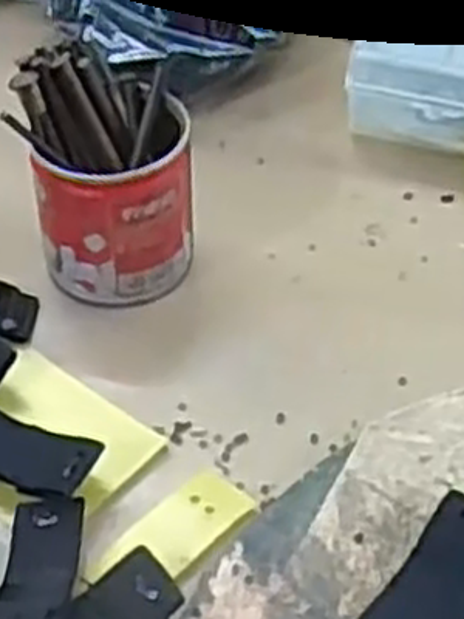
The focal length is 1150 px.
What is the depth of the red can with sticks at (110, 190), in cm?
47.3
